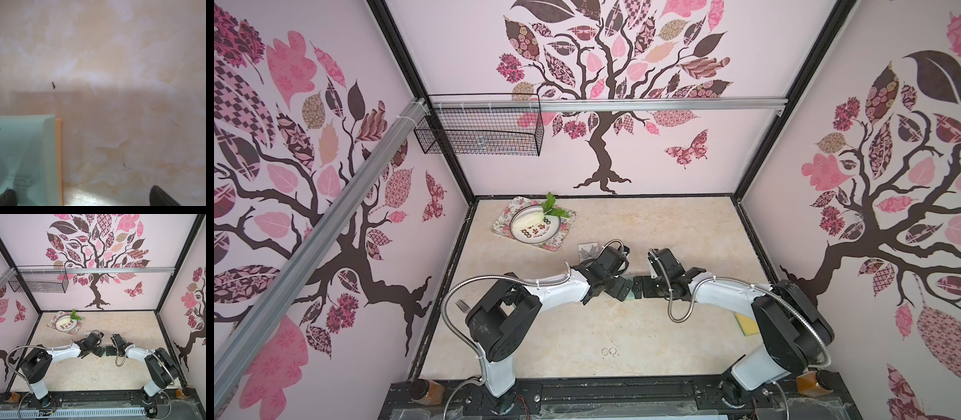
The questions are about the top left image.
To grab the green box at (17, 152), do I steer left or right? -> left
